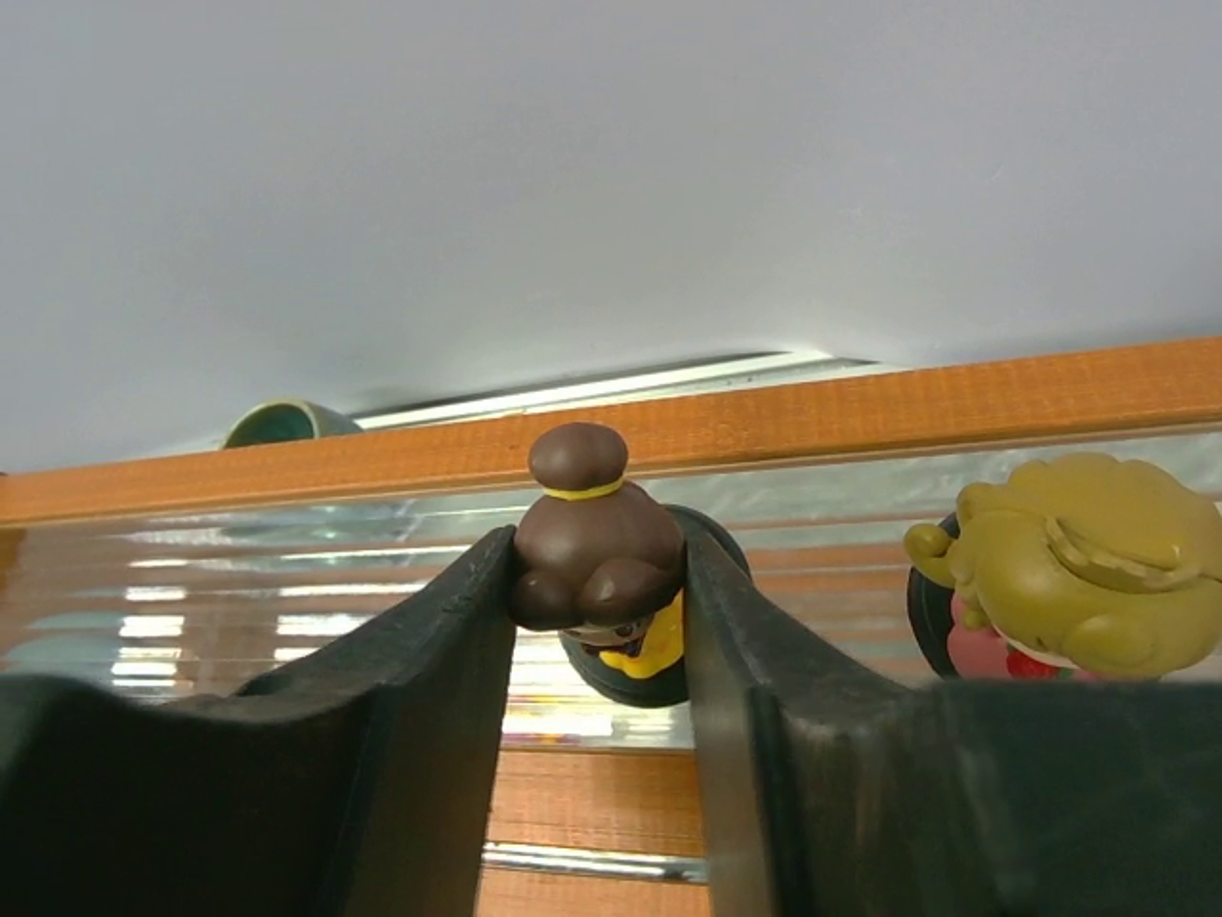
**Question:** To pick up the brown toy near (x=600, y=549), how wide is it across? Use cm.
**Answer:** Roughly 2.9 centimetres

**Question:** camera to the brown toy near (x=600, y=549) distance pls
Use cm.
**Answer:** Roughly 12.5 centimetres

